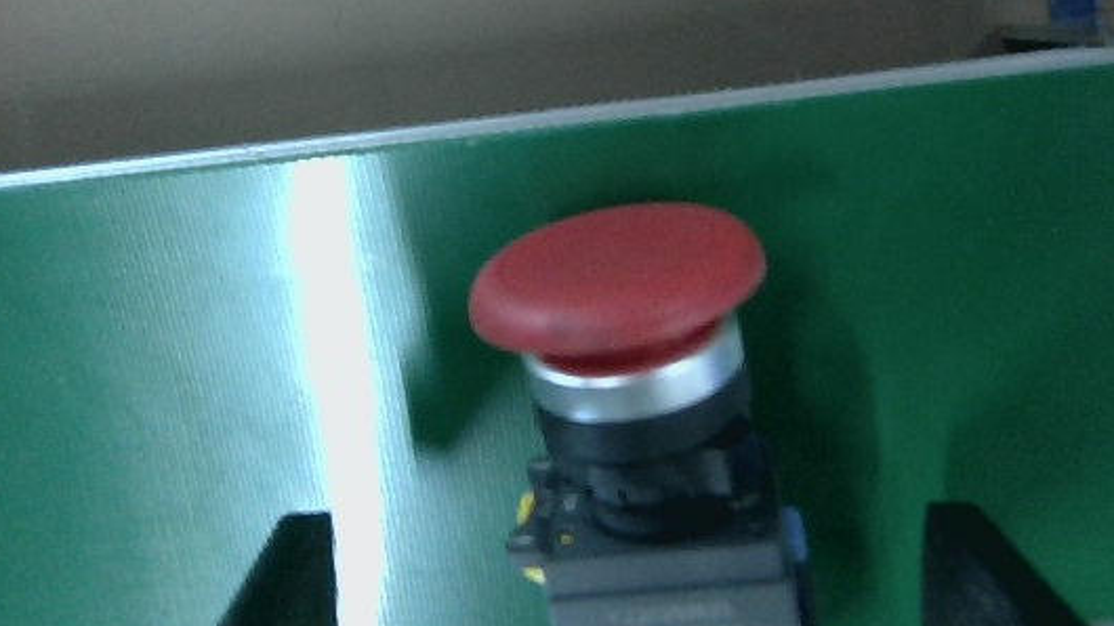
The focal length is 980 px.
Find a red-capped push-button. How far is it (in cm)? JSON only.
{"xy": [619, 288], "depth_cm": 13.0}
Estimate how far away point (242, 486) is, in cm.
16.8
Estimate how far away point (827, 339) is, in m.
0.150
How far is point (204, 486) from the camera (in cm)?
16.9
